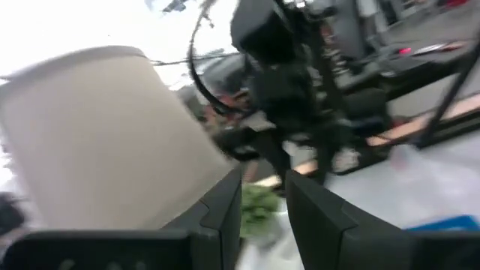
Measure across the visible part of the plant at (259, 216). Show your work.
Real size ≈ 11.0 cm
Opposite edges: (259, 234), (260, 186)
Apparent size = √((260 − 259)² + (234 − 186)²) = 48 px
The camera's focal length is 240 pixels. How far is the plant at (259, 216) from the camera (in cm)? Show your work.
Depth = focal length × real size / apparent size = 240 × 11.0 / 48 = 55.0 cm
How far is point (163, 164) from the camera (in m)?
0.273
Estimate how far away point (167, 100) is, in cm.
31.4
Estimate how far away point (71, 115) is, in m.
0.241
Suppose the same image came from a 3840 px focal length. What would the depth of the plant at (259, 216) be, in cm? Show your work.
Depth = focal length × real size / apparent size = 3840 × 11.0 / 48 = 880.0 cm
